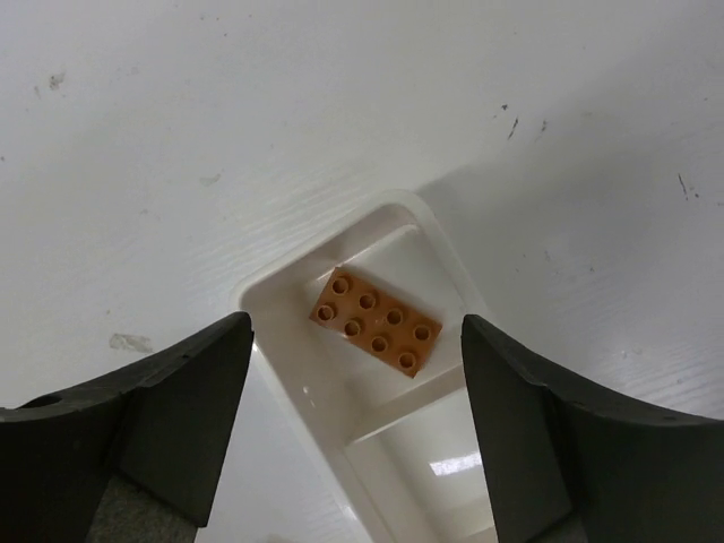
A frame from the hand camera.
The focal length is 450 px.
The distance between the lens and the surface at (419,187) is 9 inches.
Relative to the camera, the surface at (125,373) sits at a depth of 4 inches.
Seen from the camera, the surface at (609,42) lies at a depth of 8 inches.
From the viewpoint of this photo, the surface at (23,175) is 11 inches away.
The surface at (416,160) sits 9 inches from the camera.
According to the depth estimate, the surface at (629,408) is 3 inches from the camera.
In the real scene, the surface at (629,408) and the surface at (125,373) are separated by 4 inches, point to point.
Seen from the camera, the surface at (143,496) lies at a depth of 3 inches.
